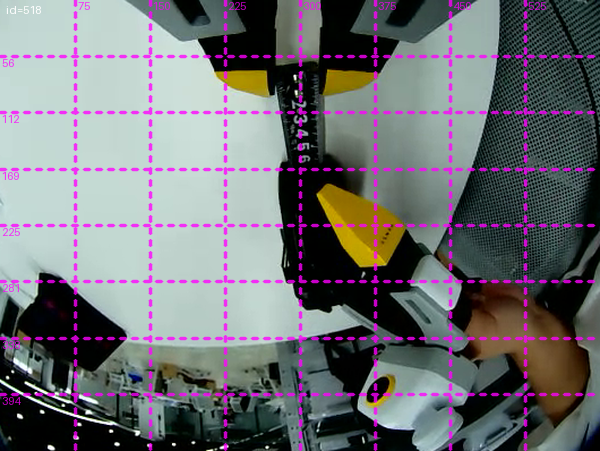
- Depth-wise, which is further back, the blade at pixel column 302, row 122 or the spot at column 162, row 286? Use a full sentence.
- Seen from the camera, of the blade at pixel column 302, row 122 and the spot at column 162, row 286 the further one is the spot at column 162, row 286.
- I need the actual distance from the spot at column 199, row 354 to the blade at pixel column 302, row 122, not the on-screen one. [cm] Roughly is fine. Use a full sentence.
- The distance of the spot at column 199, row 354 from the blade at pixel column 302, row 122 is about 311 cm.
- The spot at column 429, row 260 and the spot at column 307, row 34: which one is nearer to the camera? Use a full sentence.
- When the spot at column 429, row 260 and the spot at column 307, row 34 are compared by distance to the camera, the closer is the spot at column 307, row 34.
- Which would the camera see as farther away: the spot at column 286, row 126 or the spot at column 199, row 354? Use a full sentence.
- Comparing the spot at column 199, row 354 and the spot at column 286, row 126, the more distant object is the spot at column 199, row 354.
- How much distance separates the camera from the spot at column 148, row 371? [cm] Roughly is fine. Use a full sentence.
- The distance between the lens and the spot at column 148, row 371 is 292 cm.
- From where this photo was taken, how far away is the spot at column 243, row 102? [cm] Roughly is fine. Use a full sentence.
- The spot at column 243, row 102 appears at a camera distance of 13 cm.
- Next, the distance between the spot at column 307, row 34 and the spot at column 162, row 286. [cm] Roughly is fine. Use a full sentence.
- The spot at column 162, row 286 lies at a distance from the spot at column 307, row 34 of about 29 cm.
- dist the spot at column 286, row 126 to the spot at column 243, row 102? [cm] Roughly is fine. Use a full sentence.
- distance from the spot at column 286, row 126 to the spot at column 243, row 102 is roughly 4 cm
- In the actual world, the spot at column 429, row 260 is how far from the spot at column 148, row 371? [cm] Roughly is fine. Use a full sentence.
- A straight line from the spot at column 429, row 260 to the spot at column 148, row 371 would be 457 cm long.
